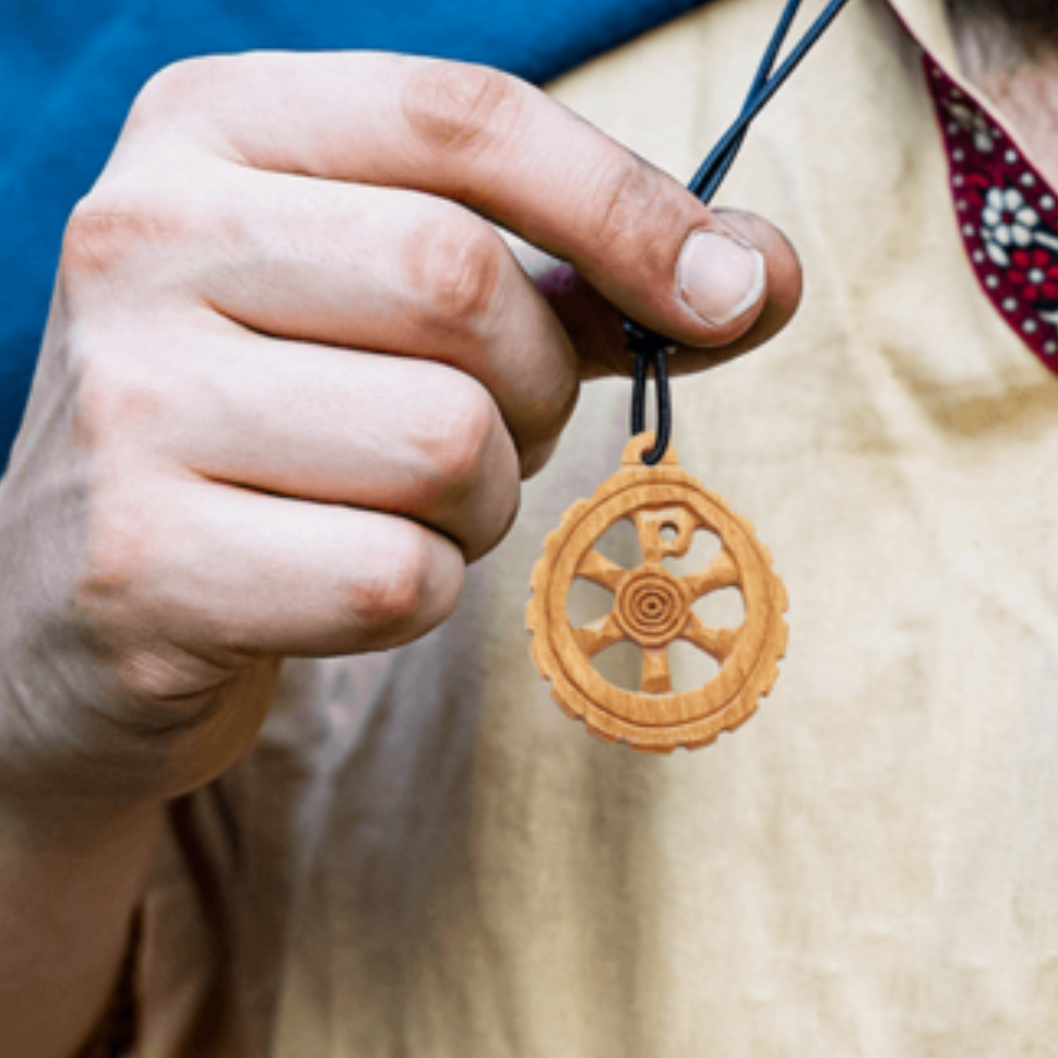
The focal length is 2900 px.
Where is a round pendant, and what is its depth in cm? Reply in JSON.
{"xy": [656, 610], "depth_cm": 42.9}
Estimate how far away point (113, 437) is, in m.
0.417
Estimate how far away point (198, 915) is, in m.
0.548
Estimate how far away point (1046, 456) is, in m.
0.471
